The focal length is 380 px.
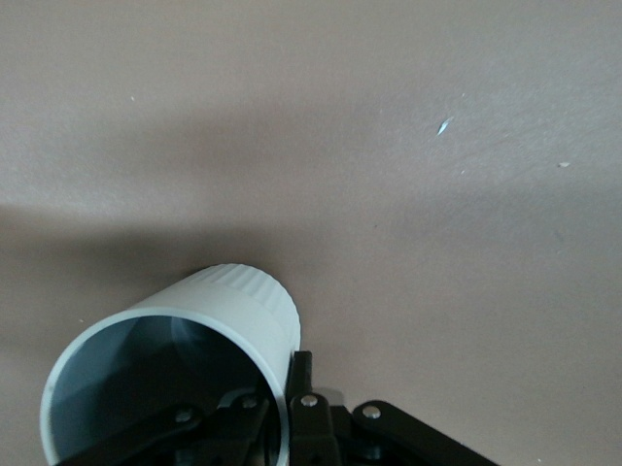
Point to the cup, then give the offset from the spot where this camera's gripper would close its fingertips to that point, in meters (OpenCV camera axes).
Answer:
(193,330), offset (-0.054, -0.007, 0.041)

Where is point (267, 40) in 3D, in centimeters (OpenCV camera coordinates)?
(-2.4, -10.1, 19.4)

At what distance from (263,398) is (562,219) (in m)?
0.178

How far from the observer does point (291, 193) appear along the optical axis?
0.668 ft

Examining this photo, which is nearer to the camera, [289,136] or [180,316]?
[180,316]

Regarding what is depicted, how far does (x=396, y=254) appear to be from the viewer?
0.205m

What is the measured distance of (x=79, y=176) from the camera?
0.678 feet

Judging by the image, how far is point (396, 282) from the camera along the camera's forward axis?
207 mm

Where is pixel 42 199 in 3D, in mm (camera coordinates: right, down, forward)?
(-153, -20, 210)

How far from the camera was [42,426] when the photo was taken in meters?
0.123

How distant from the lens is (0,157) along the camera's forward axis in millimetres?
207

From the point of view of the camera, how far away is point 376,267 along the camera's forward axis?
8.13 inches

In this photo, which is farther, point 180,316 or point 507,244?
point 507,244

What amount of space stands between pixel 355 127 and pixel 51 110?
16.5cm

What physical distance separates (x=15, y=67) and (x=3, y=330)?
0.491 feet

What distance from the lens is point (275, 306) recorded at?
17.5cm

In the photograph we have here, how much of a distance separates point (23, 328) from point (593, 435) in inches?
13.14
